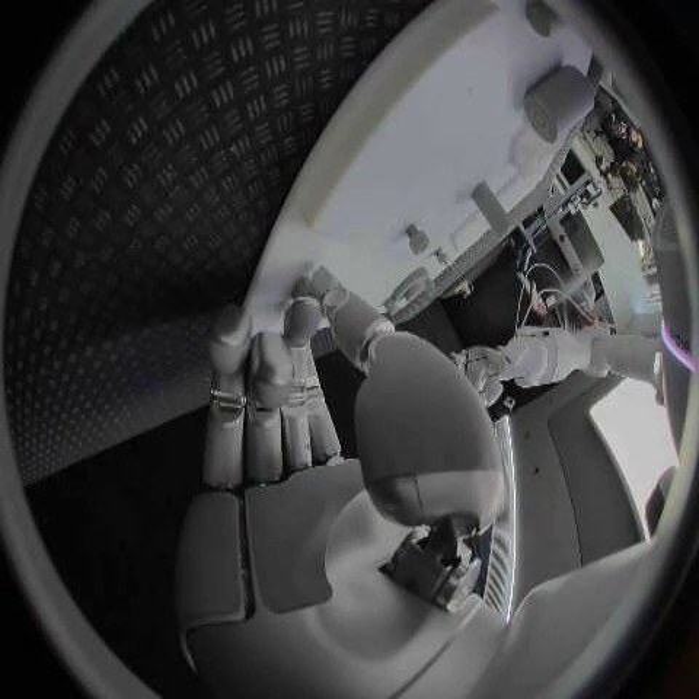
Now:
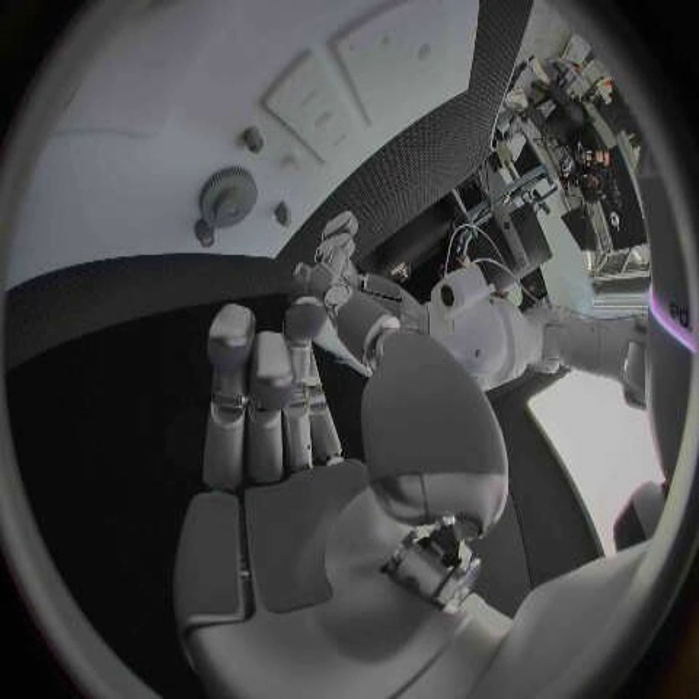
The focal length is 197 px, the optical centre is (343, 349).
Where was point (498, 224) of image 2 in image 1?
[554, 238]
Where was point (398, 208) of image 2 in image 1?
[479, 253]
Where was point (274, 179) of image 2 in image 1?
[431, 267]
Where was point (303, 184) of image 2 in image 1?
[442, 264]
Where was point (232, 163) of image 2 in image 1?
[421, 265]
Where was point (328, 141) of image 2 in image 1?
[465, 242]
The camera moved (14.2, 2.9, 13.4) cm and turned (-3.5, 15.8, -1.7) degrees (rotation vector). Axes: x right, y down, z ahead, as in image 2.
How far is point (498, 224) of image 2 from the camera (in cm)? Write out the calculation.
In image 1: (554, 238)
Lens distortion: too large to triangulate
Depth ≈ 85.6 cm
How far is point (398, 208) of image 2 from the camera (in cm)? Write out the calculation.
In image 1: (479, 253)
Lens distortion: too large to triangulate
Depth ≈ 44.7 cm
